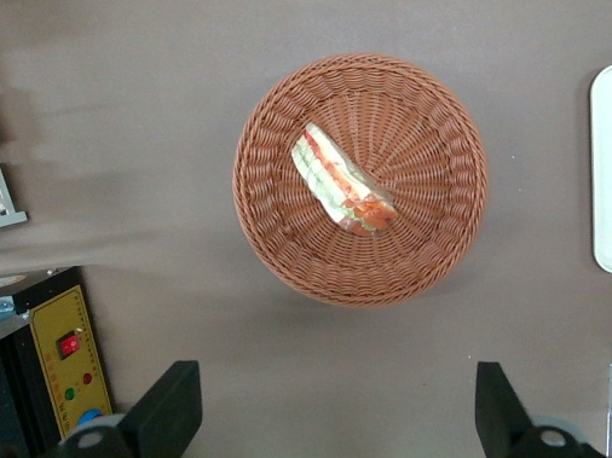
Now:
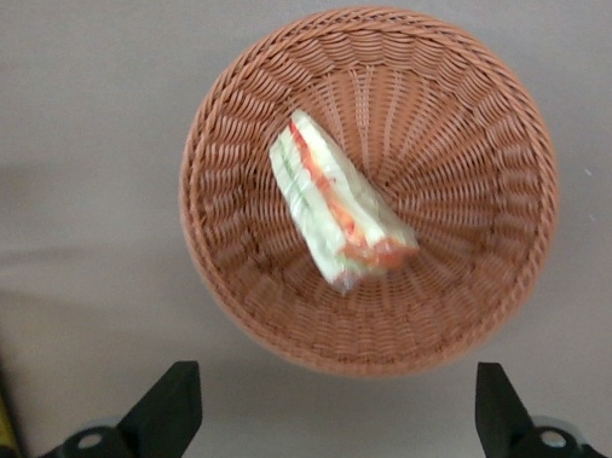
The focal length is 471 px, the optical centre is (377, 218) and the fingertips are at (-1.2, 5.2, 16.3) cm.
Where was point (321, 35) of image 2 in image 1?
[323, 73]
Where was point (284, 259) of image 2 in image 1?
[303, 228]
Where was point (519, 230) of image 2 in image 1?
[465, 197]
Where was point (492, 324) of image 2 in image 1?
[450, 262]
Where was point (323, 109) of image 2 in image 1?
[326, 122]
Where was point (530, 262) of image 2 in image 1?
[472, 218]
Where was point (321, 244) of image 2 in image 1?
[330, 201]
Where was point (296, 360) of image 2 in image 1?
[315, 296]
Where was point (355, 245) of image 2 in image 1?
[352, 199]
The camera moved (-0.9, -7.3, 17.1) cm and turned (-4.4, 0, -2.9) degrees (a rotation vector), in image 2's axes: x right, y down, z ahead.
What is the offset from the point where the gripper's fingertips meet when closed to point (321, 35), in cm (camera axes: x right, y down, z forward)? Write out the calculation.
In image 1: (323, 73)
Lens distortion: small, but the point shifts too little to triangulate reliably
Depth by eye ≈ 33.2 cm
Right of the camera = (x - centre x) × depth / focal length = (321 - 377) × 33.2 / 471 = -3.9 cm
Down from the camera = (y - centre y) × depth / focal length = (35 - 218) × 33.2 / 471 = -12.9 cm
From the fingertips = (right, down, depth) - fingertips = (-3.9, -12.9, 33.2) - (-1.2, 5.2, 16.3) = (-2.7, -18.1, 16.9) cm
Between the fingers? no
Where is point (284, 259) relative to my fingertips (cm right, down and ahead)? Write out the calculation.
In image 1: (303, 228)
Lens distortion: small
With the camera's turn undone = (303, 228) rotated by (4.4, 0, 2.9) degrees = (303, 188)
Parallax in y = 188 - 259 = -71 px
Pixels from centre = 188 - 218 = -30 px
Depth = (focal length × move down - pixels from centre × move ahead) / parallax = (471 × (-7.3) - (-30) × 17.1) / (-71) = (-3438.3 - (-513)) / (-71) = -2925.3 / (-71) = 41.2 cm
Right of the camera = (x - centre x) × depth / focal length = (284 - 377) × 41.2 / 471 = -8.1 cm
Down from the camera = (y - centre y) × depth / focal length = (259 - 218) × 41.2 / 471 = 3.6 cm
From the fingertips = (right, down, depth) - fingertips = (-8.1, 3.6, 41.2) - (-1.2, 5.2, 16.3) = (-6.9, -1.6, 24.9) cm
Between the fingers? no
